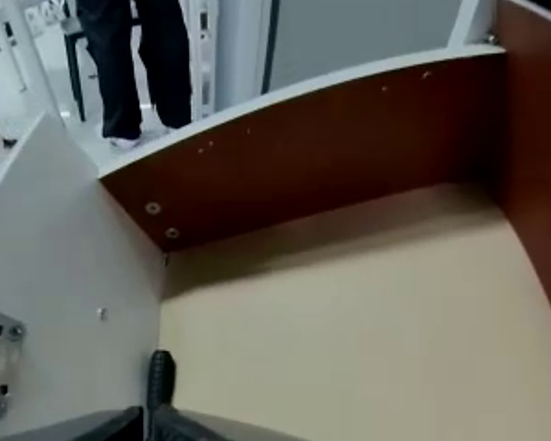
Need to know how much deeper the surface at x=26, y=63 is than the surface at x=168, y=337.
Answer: 56.4 centimetres.
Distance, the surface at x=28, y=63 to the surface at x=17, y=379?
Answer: 128.4 centimetres.
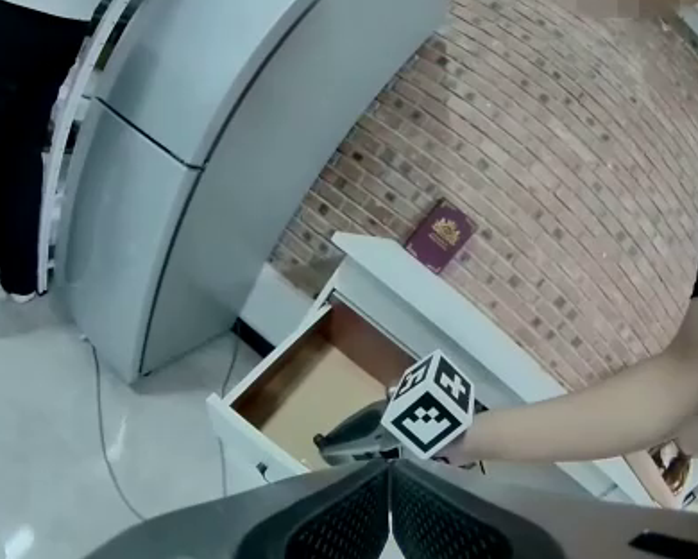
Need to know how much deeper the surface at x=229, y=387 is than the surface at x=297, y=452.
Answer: 53.2 centimetres.
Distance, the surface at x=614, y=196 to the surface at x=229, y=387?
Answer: 160.1 centimetres.
